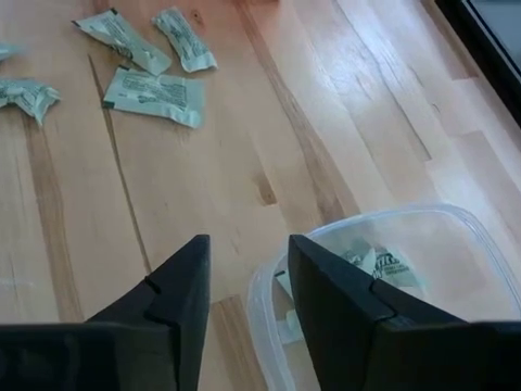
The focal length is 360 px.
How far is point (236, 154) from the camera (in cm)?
22.4
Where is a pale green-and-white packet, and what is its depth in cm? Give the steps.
Pixel: (164, 96)
Edge pixels: (111, 84), (203, 105)
Size in pixels = sqrt((203 - 111)^2 + (105 - 84)^2) = 94 px
Real size ≈ 5.8 cm
Distance = focal length * real size / size in pixels = 360 * 5.8 / 94 = 22.2 cm
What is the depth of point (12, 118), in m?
0.192
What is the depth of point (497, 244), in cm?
25.7
